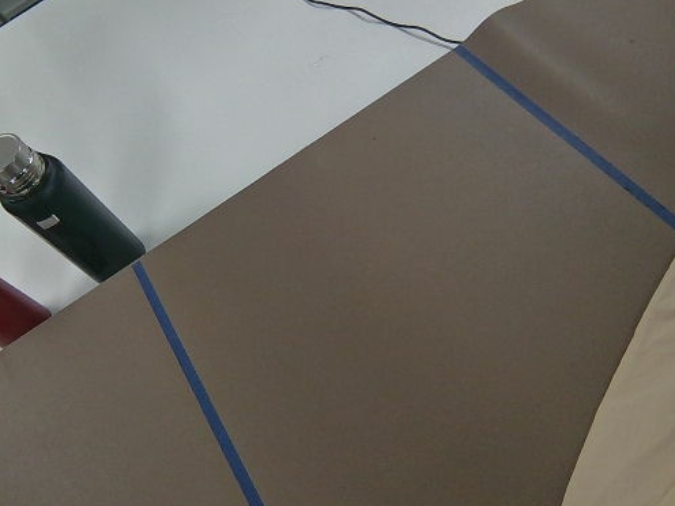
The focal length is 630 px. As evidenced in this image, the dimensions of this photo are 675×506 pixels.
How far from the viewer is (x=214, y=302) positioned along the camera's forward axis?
58.5 cm

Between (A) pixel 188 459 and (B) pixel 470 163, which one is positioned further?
(B) pixel 470 163

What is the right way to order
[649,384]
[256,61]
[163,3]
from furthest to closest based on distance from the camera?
[163,3], [256,61], [649,384]

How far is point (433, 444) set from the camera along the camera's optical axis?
487 millimetres

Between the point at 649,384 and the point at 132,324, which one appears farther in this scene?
the point at 132,324

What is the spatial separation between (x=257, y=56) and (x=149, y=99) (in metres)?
0.168

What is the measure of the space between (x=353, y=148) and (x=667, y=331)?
12.47 inches

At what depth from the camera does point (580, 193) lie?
557mm

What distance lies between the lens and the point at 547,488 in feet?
1.501

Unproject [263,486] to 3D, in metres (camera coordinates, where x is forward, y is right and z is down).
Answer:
(0.499, -0.058, 0.182)

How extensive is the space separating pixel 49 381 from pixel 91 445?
0.083 metres

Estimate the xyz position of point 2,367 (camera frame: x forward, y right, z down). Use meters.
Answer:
(0.602, -0.326, 0.112)

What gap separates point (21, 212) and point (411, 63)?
498 mm

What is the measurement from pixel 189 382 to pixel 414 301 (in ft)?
0.682

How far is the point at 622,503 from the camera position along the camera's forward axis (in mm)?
440

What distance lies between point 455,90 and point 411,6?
0.280 meters

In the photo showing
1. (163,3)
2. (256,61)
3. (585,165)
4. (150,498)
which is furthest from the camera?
(163,3)

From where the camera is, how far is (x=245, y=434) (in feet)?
1.710

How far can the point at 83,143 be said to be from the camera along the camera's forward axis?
87.5cm

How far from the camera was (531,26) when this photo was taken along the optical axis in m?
0.656

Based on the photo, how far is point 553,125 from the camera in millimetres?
594

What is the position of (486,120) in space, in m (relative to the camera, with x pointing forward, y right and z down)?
(0.613, 0.143, -0.128)
